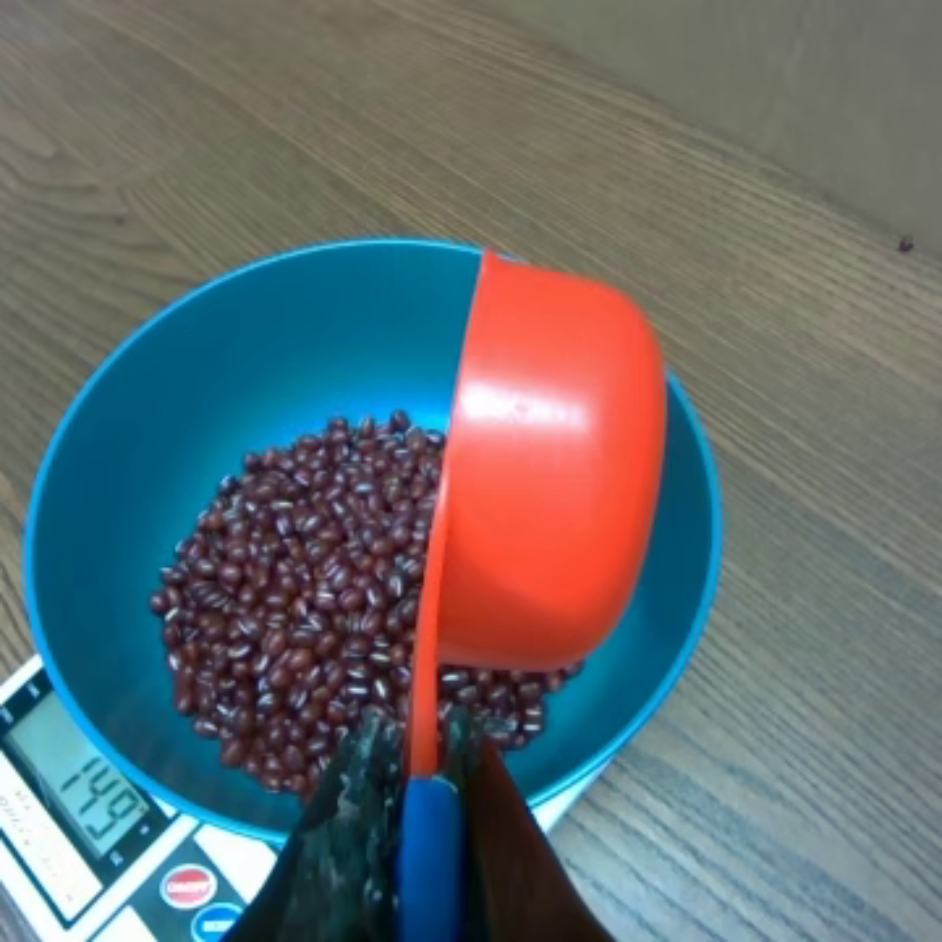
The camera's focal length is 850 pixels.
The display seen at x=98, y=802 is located 8 in from the end effector's fingertips.
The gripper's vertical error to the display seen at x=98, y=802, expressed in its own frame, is 5 in down.
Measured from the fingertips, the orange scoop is 2 in away.
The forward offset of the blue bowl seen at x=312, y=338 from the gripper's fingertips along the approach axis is 7 in.
